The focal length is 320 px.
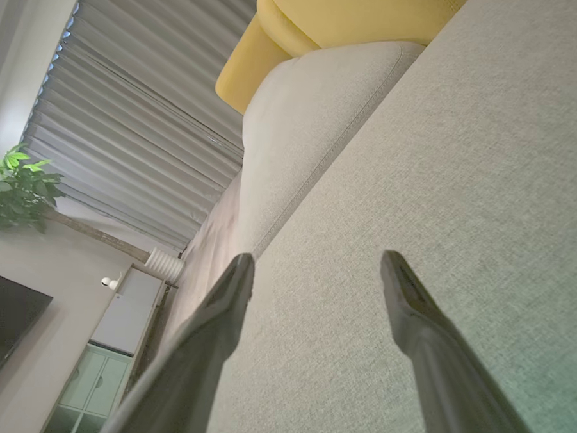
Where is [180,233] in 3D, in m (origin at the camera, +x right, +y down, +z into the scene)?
(-1.347, 0.220, 4.086)

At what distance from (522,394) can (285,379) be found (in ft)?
0.523

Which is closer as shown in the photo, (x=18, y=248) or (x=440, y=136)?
(x=440, y=136)

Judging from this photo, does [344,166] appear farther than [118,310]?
No

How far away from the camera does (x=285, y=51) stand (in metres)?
2.484

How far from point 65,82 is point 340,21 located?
3478 mm

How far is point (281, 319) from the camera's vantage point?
27.8 centimetres

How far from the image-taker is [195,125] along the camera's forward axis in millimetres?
3568

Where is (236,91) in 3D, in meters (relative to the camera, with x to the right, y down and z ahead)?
(-0.427, -1.035, 2.742)

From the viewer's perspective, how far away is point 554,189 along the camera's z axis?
0.455 feet

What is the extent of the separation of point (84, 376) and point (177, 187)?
7.536 ft

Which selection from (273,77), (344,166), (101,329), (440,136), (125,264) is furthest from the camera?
(125,264)

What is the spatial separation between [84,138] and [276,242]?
3.879 metres

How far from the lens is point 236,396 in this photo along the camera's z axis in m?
0.275

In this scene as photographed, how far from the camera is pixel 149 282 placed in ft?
9.750

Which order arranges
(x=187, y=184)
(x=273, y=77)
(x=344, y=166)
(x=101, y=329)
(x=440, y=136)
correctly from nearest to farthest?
(x=440, y=136)
(x=344, y=166)
(x=273, y=77)
(x=101, y=329)
(x=187, y=184)

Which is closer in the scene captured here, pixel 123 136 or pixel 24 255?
pixel 24 255

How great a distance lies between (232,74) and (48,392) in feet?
8.705

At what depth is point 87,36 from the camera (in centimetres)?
314.9

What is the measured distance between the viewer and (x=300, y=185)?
593 millimetres

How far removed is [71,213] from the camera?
3519 millimetres

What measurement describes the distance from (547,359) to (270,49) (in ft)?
9.119

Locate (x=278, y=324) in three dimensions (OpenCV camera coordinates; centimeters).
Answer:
(-0.8, 9.6, 27.7)
